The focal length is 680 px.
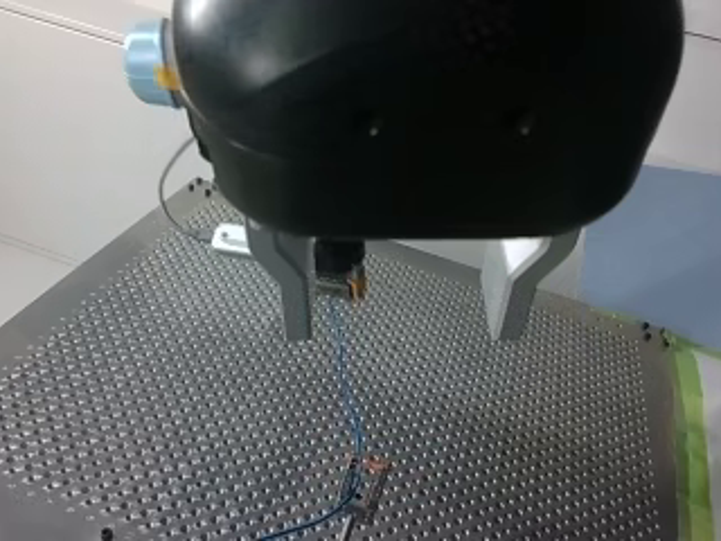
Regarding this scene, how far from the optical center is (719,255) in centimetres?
124.5

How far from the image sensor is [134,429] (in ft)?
2.29

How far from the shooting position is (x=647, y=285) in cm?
119.2

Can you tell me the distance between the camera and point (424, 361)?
0.89 m

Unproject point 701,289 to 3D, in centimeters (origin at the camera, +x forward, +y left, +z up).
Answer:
(118.5, -58.4, -3.3)

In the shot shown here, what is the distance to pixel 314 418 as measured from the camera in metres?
0.77

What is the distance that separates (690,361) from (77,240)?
5.248 feet

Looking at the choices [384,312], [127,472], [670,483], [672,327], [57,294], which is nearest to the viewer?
[127,472]

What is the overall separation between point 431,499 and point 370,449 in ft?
0.28

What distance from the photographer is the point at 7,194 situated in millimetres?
1940

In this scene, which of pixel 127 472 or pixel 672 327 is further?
pixel 672 327

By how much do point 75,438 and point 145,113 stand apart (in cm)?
116.7

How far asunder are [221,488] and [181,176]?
1201mm

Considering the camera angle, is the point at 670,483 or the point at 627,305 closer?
the point at 670,483

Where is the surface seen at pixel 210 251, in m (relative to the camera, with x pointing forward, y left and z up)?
(1.007, 0.221, 0.028)

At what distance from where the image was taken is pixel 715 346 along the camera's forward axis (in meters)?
1.09

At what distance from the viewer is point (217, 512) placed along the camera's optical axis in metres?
0.64

